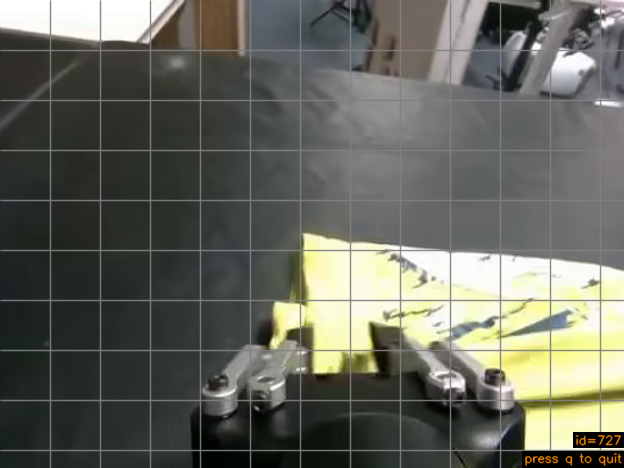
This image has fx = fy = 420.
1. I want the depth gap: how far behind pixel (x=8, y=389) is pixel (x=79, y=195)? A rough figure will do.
5 inches
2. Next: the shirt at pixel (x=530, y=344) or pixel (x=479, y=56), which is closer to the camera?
The shirt at pixel (x=530, y=344)
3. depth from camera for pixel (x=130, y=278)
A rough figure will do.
11 inches
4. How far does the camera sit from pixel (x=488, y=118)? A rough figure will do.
21 inches
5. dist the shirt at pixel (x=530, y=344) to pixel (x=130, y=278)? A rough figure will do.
11 inches
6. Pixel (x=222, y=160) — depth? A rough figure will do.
16 inches
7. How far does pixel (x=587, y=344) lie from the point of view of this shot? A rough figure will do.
10 inches
